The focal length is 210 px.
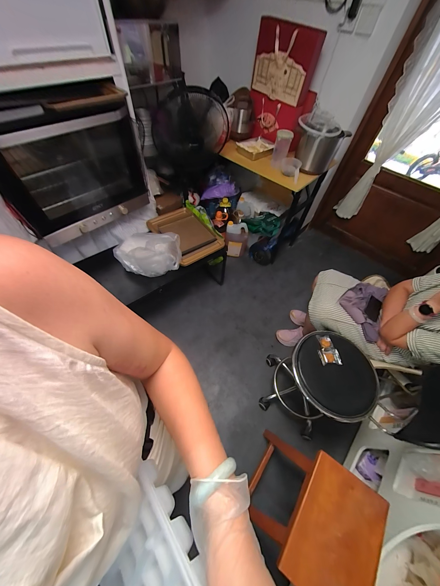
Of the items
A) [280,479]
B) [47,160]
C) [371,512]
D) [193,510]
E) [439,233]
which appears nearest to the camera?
[193,510]

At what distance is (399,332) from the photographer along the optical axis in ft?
3.078

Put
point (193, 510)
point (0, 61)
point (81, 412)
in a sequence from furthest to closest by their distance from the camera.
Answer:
point (0, 61) → point (193, 510) → point (81, 412)

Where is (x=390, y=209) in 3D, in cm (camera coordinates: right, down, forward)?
(141.8, -69.3, 175.4)

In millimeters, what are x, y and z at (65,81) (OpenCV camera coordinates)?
(-625, -857, 851)

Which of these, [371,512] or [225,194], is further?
[225,194]

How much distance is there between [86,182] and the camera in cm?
143.7

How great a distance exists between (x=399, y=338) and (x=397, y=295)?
0.914ft

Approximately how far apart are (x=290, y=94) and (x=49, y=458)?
1.827 m

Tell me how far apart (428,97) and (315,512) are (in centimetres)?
219.8

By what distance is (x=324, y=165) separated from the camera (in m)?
1.327

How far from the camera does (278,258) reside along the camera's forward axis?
199.3 cm

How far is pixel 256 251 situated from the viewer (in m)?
1.898

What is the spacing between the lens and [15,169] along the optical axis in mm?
982

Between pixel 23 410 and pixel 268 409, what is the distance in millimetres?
1388

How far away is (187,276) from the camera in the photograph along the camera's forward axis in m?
1.802

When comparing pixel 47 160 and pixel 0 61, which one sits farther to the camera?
pixel 47 160

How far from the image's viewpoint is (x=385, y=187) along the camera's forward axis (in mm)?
1681

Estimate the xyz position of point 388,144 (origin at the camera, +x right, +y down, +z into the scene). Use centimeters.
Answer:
(119.2, -105.1, 148.7)

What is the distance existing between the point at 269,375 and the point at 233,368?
0.242 meters

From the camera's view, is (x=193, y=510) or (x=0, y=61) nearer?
(x=193, y=510)

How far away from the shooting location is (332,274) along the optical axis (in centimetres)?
124.6

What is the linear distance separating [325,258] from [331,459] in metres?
1.611
